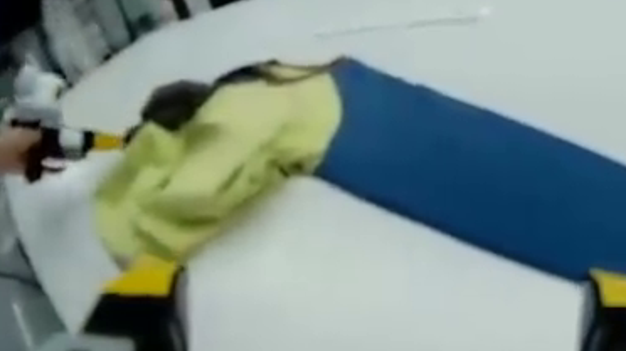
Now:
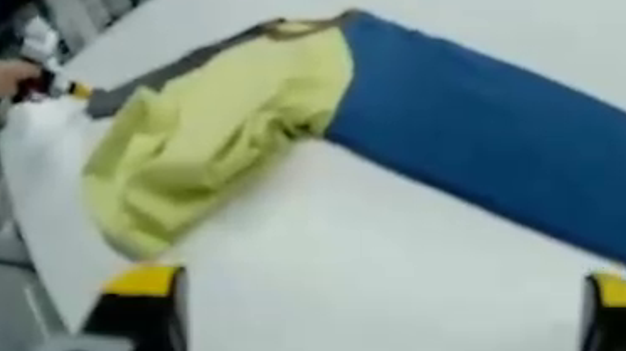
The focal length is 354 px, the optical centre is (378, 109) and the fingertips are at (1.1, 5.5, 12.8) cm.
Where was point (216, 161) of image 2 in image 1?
[219, 194]
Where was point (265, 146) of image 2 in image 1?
[263, 182]
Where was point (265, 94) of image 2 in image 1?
[263, 135]
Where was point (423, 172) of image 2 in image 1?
[407, 208]
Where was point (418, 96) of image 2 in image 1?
[399, 139]
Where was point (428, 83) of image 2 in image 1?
[409, 127]
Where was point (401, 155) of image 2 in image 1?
[387, 193]
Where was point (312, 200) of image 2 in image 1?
[306, 232]
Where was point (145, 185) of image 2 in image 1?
[153, 213]
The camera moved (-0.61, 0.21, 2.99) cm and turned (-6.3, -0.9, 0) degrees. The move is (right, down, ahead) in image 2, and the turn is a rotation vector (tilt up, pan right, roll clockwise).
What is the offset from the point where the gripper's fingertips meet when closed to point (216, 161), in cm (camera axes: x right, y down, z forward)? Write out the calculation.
Match in image 1: (219, 194)
Lens distortion: too large to triangulate
Depth by eye ≈ 21.8 cm
Right of the camera ≈ -10.8 cm
Down from the camera ≈ 3.5 cm
From the fingertips = (right, down, depth) − fingertips = (-10.8, 3.5, 21.8) − (1.1, 5.5, 12.8) = (-11.9, -2.0, 9.0) cm
If I closed now, would that point be between the fingertips? no
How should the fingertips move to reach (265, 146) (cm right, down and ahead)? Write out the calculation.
Match in image 1: (263, 182)
Lens distortion: small
With the camera's turn undone = (263, 182) rotated by (6.3, 0.9, 0) degrees = (271, 142)
Parallax in x = 271 − 265 = 6 px, too small to triangulate
Depth by eye ≈ 24.1 cm
Right of the camera ≈ -8.0 cm
Down from the camera ≈ 2.6 cm
From the fingertips = (right, down, depth) − fingertips = (-8.0, 2.6, 24.1) − (1.1, 5.5, 12.8) = (-9.1, -2.9, 11.3) cm
If I closed now, would that point be between the fingertips? no
